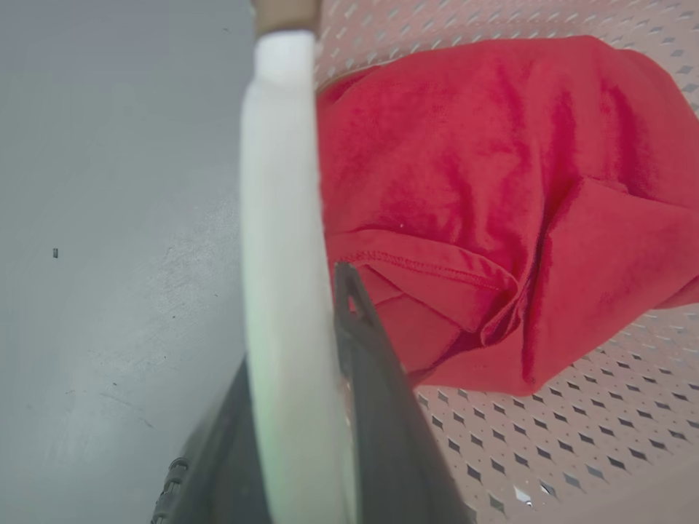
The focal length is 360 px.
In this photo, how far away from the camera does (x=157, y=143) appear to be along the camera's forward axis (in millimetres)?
393

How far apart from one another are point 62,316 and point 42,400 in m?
0.087

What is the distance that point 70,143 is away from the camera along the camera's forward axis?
370mm

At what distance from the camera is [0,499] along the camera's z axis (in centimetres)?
28.1

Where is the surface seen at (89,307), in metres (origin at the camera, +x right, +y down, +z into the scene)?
(-0.273, 0.048, 0.358)

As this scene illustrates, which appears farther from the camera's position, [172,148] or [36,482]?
[172,148]

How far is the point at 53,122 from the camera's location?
14.44 inches

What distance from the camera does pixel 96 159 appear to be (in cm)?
37.6

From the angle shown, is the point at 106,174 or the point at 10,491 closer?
the point at 10,491

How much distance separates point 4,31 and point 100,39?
0.344 ft

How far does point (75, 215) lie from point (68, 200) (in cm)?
1.9

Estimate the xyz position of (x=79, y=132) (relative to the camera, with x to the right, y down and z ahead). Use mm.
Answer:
(-302, -145, 373)

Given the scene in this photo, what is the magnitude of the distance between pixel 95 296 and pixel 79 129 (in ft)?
0.619

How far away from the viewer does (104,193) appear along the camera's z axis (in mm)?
374

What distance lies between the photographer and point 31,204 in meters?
0.353

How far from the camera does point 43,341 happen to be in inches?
13.75

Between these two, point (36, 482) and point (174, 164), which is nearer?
point (36, 482)
